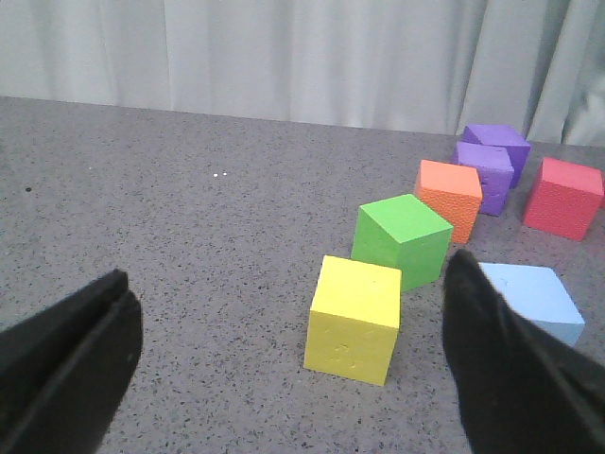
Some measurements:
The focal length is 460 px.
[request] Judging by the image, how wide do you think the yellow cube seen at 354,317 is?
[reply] ~6 centimetres
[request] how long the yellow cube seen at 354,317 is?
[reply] ~8 centimetres
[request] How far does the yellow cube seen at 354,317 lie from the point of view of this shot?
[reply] ~31 centimetres
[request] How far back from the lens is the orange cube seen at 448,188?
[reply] ~46 centimetres
